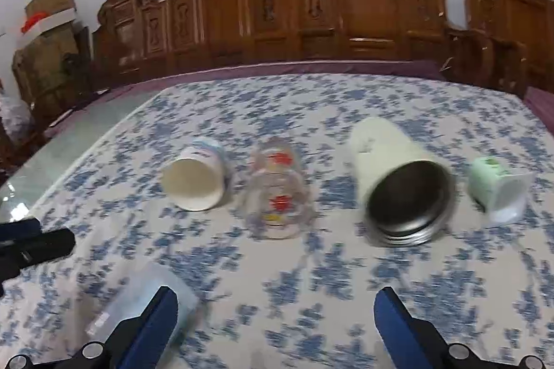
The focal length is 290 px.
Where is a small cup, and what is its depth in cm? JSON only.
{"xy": [197, 177], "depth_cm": 32.1}
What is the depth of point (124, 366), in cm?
6.9
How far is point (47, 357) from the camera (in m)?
0.206
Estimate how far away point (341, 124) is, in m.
0.446
